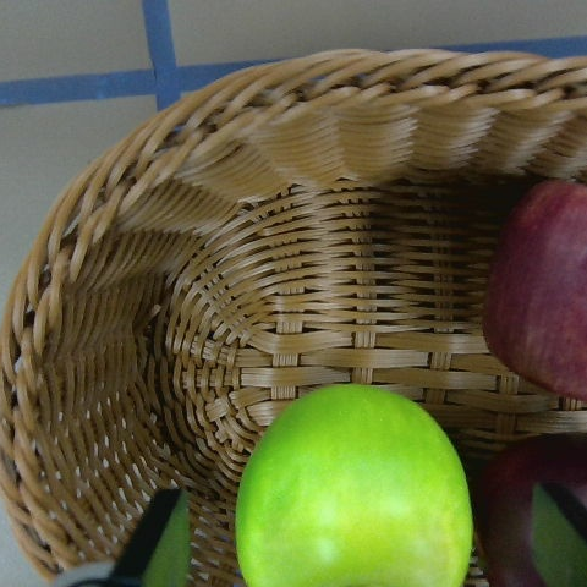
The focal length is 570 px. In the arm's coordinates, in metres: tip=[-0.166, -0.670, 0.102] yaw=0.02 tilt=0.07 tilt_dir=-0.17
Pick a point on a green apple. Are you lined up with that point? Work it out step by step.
Green apple: pixel (354, 494)
Spot straight below the gripper: (350, 478)
Error right in the picture ≈ 0.001 m
Error up in the picture ≈ -0.005 m
Picture right, in the arm's axes = (cos(yaw), sin(yaw)) = (cos(0.02), sin(0.02)) = (1.000, 0.020)
Picture up, in the arm's axes = (-sin(yaw), cos(yaw)) = (-0.020, 1.000)
Move = error right × picture right + error up × picture up = 0.001 × (1.000, 0.020) + (-0.005) × (-0.020, 1.000) = (0.001, -0.005) m
Goal = tip + move = (-0.166, -0.670) + (0.001, -0.005) = (-0.165, -0.675) m
Distance to move = √(0.001² + (-0.005)²) = 0.005 m
Lined up (within 0.02 m)? 0.005 < 0.02, so yes
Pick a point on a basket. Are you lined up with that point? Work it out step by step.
Basket: pixel (285, 239)
Spot straight below the gripper: (350, 478)
Error right in the picture ≈ -0.017 m
Error up in the picture ≈ 0.070 m
Picture right, in the arm's axes = (cos(yaw), sin(yaw)) = (cos(0.02), sin(0.02)) = (1.000, 0.020)
Picture up, in the arm's axes = (-sin(yaw), cos(yaw)) = (-0.020, 1.000)
Move = error right × picture right + error up × picture up = -0.017 × (1.000, 0.020) + 0.070 × (-0.020, 1.000) = (-0.018, 0.070) m
Goal = tip + move = (-0.166, -0.670) + (-0.018, 0.070) = (-0.184, -0.600) m
Distance to move = √((-0.018)² + 0.070²) = 0.072 m
Lined up (within 0.02 m)? 0.072 ≥ 0.02, so no
